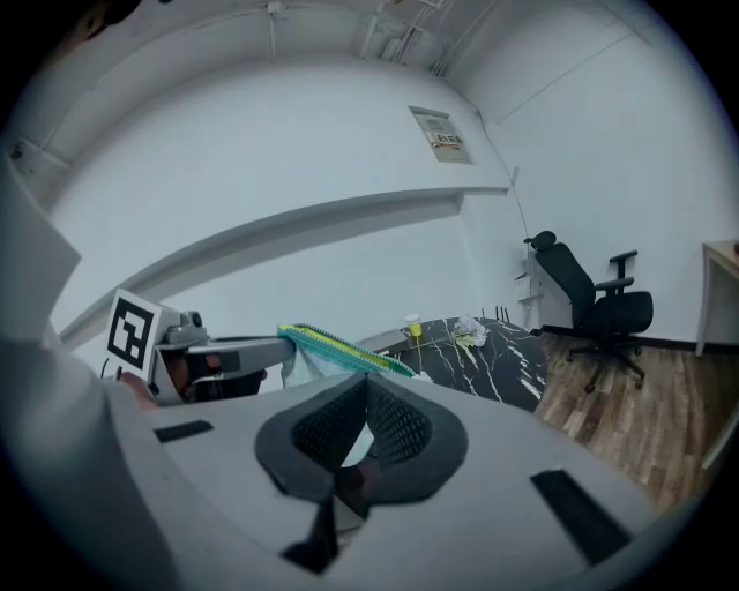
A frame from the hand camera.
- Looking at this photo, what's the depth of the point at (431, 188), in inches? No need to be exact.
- About 36 in.
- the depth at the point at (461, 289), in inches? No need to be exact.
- About 46 in.
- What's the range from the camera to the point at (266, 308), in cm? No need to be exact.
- About 80 cm.
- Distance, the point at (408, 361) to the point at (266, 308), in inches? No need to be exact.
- About 28 in.
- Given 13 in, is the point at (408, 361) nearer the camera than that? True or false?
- False.
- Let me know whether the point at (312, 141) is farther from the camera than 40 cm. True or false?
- True.
